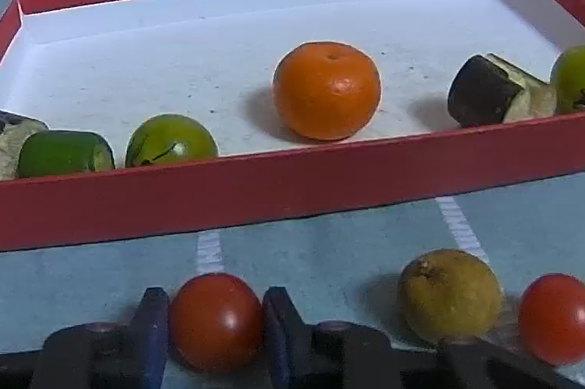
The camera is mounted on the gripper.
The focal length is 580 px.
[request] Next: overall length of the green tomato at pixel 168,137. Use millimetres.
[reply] 28 millimetres
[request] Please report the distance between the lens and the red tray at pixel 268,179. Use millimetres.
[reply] 189 millimetres
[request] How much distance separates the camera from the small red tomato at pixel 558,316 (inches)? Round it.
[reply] 5 inches
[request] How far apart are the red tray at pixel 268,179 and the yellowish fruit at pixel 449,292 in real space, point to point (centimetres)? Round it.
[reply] 7 centimetres
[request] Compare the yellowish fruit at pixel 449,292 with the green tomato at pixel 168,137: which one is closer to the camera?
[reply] The yellowish fruit
